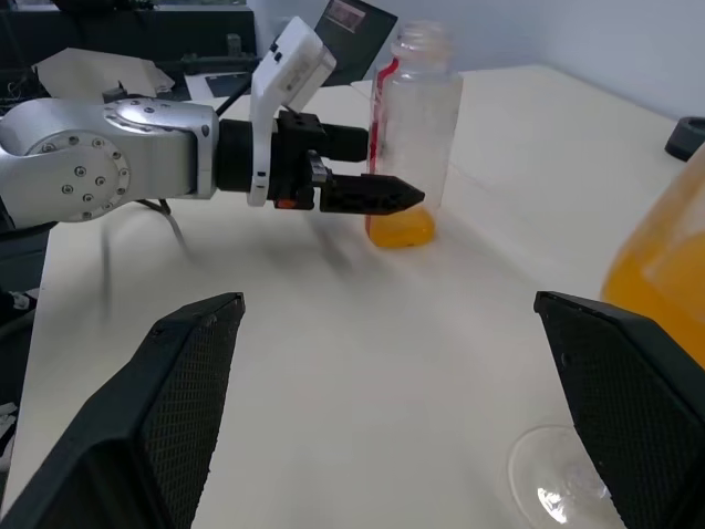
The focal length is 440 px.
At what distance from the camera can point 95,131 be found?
9.19 inches

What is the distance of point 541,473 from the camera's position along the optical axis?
207 mm

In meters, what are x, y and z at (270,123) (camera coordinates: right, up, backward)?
(-0.050, 0.086, -0.266)

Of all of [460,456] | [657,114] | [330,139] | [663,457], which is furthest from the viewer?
[657,114]

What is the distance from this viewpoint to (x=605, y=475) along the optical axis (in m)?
0.08

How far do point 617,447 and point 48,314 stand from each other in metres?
0.31

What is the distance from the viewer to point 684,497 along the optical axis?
0.205 ft

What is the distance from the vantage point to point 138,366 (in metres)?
0.07

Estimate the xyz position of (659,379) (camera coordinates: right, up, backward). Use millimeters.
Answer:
(45, -17, -65)

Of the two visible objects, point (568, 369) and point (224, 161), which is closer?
point (568, 369)

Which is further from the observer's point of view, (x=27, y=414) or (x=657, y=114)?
(x=657, y=114)

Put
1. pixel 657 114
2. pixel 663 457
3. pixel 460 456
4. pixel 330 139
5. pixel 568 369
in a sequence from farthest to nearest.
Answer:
pixel 657 114
pixel 330 139
pixel 460 456
pixel 568 369
pixel 663 457

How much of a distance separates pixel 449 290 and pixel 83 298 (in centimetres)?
24.4

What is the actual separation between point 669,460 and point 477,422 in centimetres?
17.4

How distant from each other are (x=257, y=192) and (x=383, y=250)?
10.6 centimetres

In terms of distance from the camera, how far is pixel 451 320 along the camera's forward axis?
11.10 inches

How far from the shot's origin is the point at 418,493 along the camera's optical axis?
0.647 ft

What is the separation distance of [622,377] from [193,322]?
0.07 metres

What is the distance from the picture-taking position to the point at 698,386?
0.205 ft

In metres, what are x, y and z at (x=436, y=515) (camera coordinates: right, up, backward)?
(0.037, -0.110, -0.191)

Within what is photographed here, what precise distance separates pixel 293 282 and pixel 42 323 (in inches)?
6.22

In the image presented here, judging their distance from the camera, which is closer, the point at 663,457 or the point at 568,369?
the point at 663,457

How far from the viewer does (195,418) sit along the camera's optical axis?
0.07m
